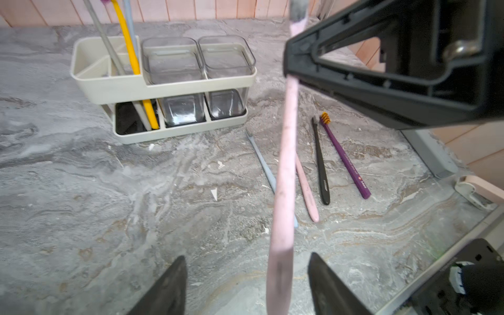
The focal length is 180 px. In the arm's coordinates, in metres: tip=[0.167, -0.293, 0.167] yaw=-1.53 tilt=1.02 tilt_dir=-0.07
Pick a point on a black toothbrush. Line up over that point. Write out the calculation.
Black toothbrush: at (323, 176)
Spot straight below the gripper: (226, 268)
Offset right in the picture ~ 0.160 m
Offset up in the picture ~ 0.132 m
Picture right, in the arm's axes = (cos(yaw), sin(yaw)) = (cos(-1.53), sin(-1.53)) = (0.041, -0.999)
Picture up, in the arm's axes = (-sin(yaw), cos(yaw)) = (0.999, 0.041)
Move = offset right * picture right + offset up * picture up = 0.160 * (0.041, -0.999) + 0.132 * (0.999, 0.041) = (0.138, -0.154) m
Goal = tip + move = (0.167, -0.293) + (0.138, -0.154) = (0.305, -0.447) m
Length of the move = sqrt(0.138**2 + (-0.154)**2) = 0.207 m
Already lined up (within 0.02 m)? 0.207 >= 0.02, so no
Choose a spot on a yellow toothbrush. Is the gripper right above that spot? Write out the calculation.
Yellow toothbrush: at (135, 67)
Spot straight below the gripper: (226, 268)
Offset right in the picture ~ -0.130 m
Offset up in the picture ~ 0.196 m
Picture right, in the arm's axes = (cos(yaw), sin(yaw)) = (cos(-1.53), sin(-1.53)) = (0.041, -0.999)
Picture up, in the arm's axes = (-sin(yaw), cos(yaw)) = (0.999, 0.041)
Move = offset right * picture right + offset up * picture up = -0.130 * (0.041, -0.999) + 0.196 * (0.999, 0.041) = (0.190, 0.138) m
Goal = tip + move = (0.167, -0.293) + (0.190, 0.138) = (0.357, -0.155) m
Length of the move = sqrt(0.190**2 + 0.138**2) = 0.235 m
Lined up (within 0.02 m)? 0.235 >= 0.02, so no
